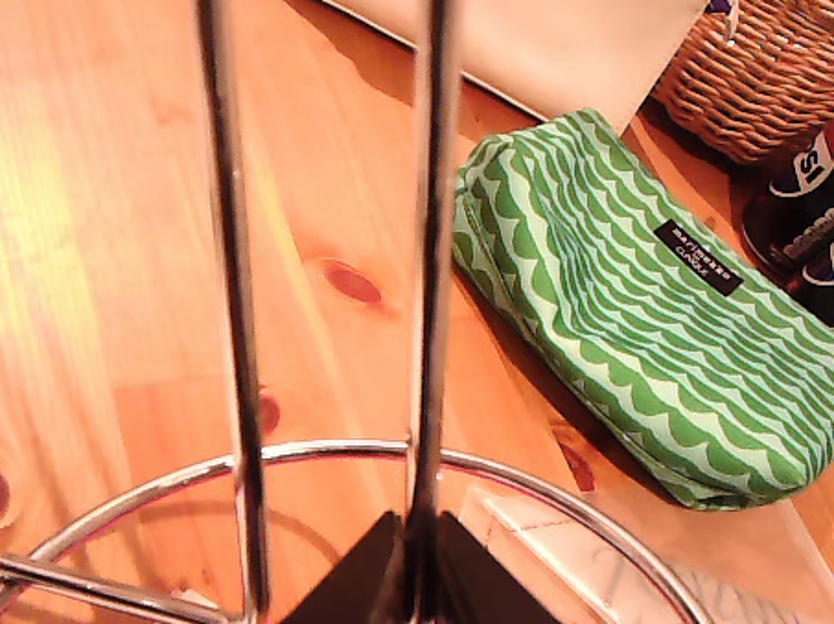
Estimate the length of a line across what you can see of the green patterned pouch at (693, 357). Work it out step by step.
Real size: about 21.0 cm
Edge pixels: (472, 157), (820, 472)
Size in pixels = sqrt((820 - 472)^2 + (472 - 157)^2) = 469 px
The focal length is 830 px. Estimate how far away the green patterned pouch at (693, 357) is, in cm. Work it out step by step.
Depth = focal length * real size / size in pixels = 830 * 21.0 / 469 = 37.2 cm
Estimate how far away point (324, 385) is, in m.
0.347
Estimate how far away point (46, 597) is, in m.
0.265
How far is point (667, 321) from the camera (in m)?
0.403
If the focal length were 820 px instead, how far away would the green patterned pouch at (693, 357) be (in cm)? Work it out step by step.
Depth = focal length * real size / size in pixels = 820 * 21.0 / 469 = 36.7 cm
